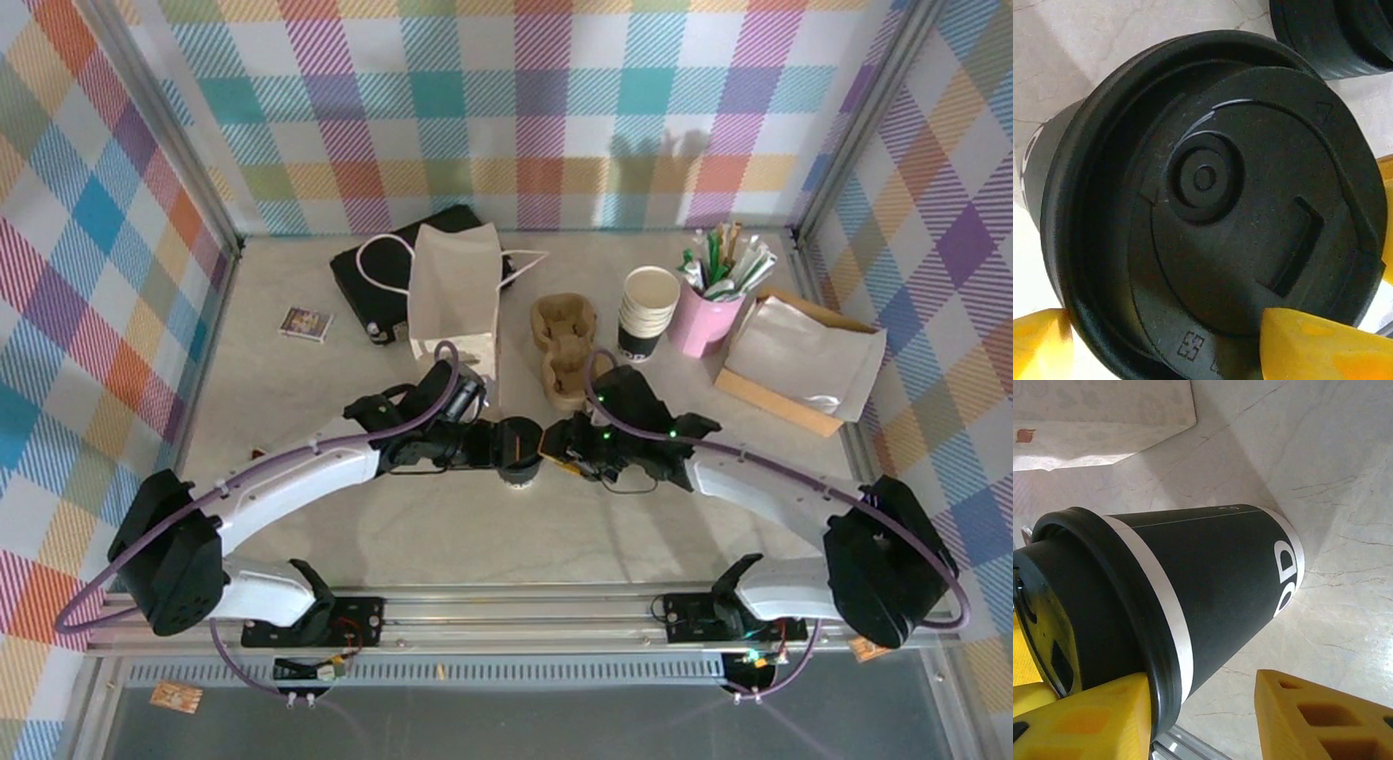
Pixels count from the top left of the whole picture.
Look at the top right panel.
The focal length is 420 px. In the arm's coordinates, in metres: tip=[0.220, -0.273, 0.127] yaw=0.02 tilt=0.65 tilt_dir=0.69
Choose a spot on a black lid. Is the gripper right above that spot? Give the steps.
Black lid: at (1232, 214)
Spot straight below the gripper: (1165, 331)
Offset right in the picture ~ 0.010 m
Offset up in the picture ~ 0.028 m
Picture right, in the arm's axes = (cos(yaw), sin(yaw)) = (cos(0.02), sin(0.02)) = (1.000, 0.020)
Picture up, in the arm's axes = (-sin(yaw), cos(yaw)) = (-0.020, 1.000)
Move = offset right * picture right + offset up * picture up = 0.010 * (1.000, 0.020) + 0.028 * (-0.020, 1.000) = (0.009, 0.028) m
Goal = tip + move = (0.220, -0.273) + (0.009, 0.028) = (0.229, -0.245) m
Distance to move = sqrt(0.009**2 + 0.028**2) = 0.029 m
Lined up (within 0.02 m)? 0.029 >= 0.02, so no
